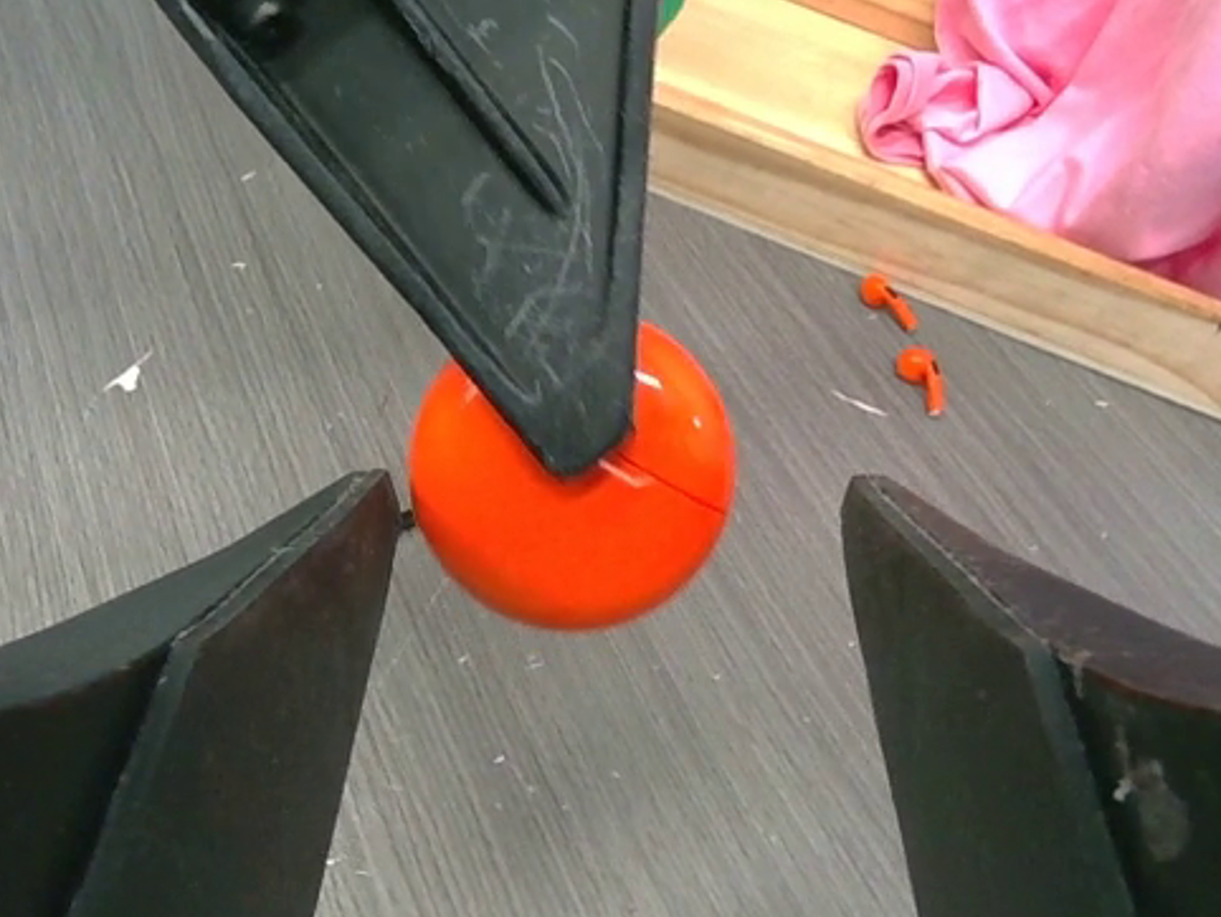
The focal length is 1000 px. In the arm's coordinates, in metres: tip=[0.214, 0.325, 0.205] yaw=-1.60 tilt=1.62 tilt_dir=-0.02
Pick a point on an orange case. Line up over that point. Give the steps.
Orange case: at (571, 556)
Where the gripper would land: (615, 495)
Error right in the picture ≈ -0.006 m
Error up in the picture ≈ -0.010 m
Picture right, in the arm's axes = (cos(yaw), sin(yaw)) = (cos(-1.60), sin(-1.60)) = (-0.029, -1.000)
Picture up, in the arm's axes = (-sin(yaw), cos(yaw)) = (1.000, -0.029)
Move = error right × picture right + error up × picture up = -0.006 × (-0.029, -1.000) + (-0.010) × (1.000, -0.029) = (-0.010, 0.006) m
Target = tip + move = (0.214, 0.325) + (-0.010, 0.006) = (0.204, 0.331) m
Distance to move = √((-0.010)² + 0.006²) = 0.012 m
Lined up before the move (within 0.02 m)? 0.012 < 0.02, so yes
